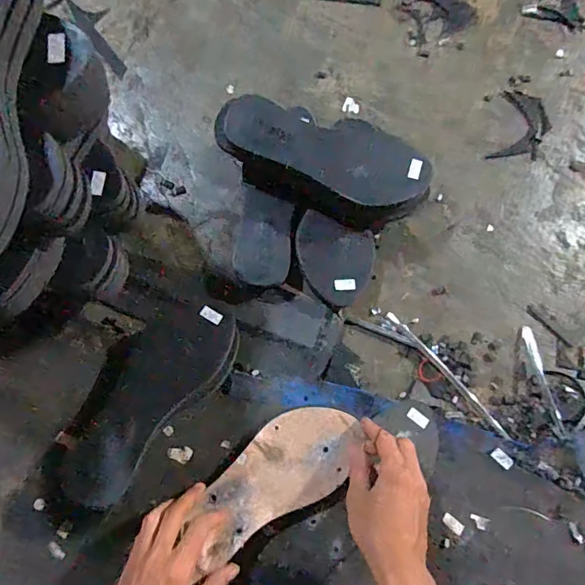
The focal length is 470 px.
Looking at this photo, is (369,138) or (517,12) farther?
(517,12)

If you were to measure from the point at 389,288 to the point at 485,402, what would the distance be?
0.177 meters

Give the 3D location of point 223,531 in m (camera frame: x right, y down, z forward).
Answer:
(-0.070, 0.243, 0.470)

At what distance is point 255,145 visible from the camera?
0.553 meters

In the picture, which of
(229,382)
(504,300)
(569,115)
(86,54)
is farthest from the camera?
(569,115)

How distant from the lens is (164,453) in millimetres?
507

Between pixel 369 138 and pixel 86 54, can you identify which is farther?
pixel 369 138

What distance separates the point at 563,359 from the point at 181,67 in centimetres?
62.0

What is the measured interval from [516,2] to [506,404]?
0.583 metres

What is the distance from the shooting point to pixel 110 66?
63.9cm

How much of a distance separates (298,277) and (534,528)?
0.384 metres

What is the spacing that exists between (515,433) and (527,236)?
0.250 meters

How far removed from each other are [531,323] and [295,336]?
0.297 metres

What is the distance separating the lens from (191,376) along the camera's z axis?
0.527m

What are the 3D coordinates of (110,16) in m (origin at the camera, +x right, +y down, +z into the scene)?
(-0.252, -0.380, 0.663)

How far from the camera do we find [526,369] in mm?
572

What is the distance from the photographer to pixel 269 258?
56.8 centimetres

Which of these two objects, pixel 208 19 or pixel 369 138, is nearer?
pixel 369 138

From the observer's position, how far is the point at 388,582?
382mm

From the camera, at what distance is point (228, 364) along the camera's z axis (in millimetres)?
533

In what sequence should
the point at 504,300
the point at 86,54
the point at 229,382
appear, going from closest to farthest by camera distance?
1. the point at 86,54
2. the point at 229,382
3. the point at 504,300

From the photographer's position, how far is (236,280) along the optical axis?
0.557m

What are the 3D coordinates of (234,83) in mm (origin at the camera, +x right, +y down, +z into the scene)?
(-78, -281, 646)
